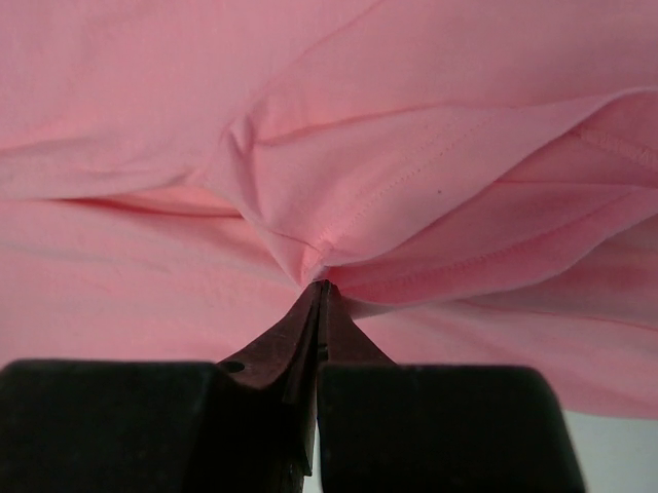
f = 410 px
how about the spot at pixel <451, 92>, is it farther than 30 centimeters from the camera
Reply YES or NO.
NO
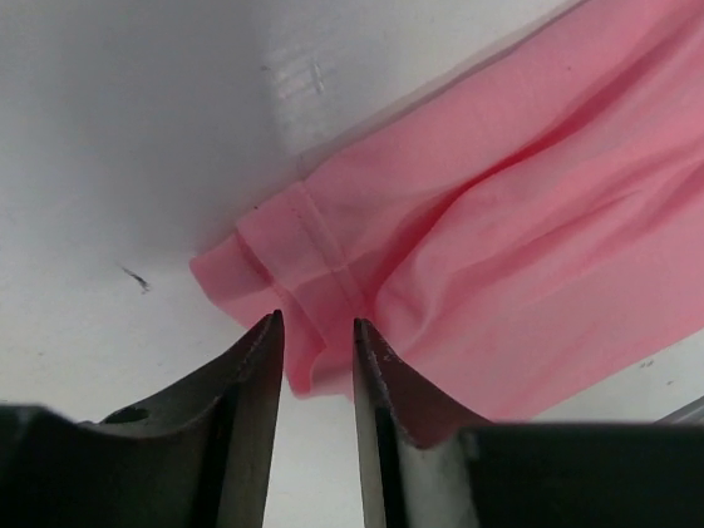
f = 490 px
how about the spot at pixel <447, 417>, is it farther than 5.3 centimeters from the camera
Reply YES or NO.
YES
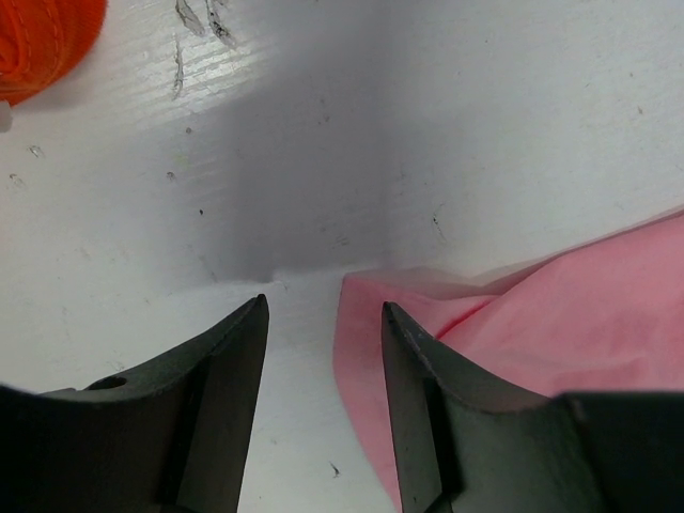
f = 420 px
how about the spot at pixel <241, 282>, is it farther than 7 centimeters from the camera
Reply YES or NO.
YES
